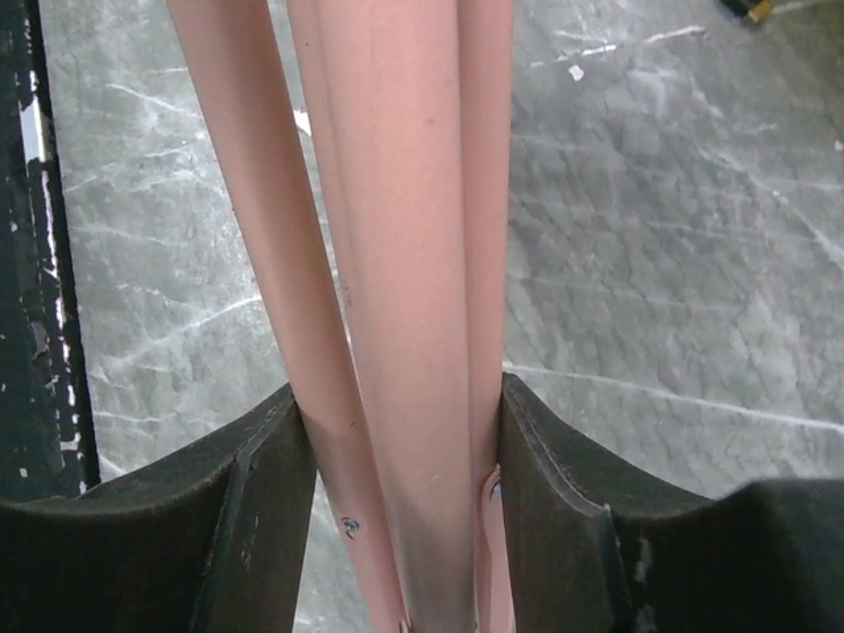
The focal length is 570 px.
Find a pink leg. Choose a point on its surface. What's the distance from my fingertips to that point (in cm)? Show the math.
Where the fingertips would meet: at (407, 386), depth ≈ 14.9 cm
Pink leg: at (389, 40), depth ≈ 6.6 cm
Ahead = object depth - fingertip depth = 6.6 - 14.9 = -8.3 cm
Right of the fingertips ≈ 0.1 cm
Down from the fingertips ≈ -5.0 cm
Total distance = √(ahead² + right² + down²) = √((-8.3)² + 0.1² + (-5.0)²) = 9.7 cm
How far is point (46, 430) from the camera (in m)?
0.266
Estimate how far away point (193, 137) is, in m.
0.276
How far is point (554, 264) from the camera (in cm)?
25.8
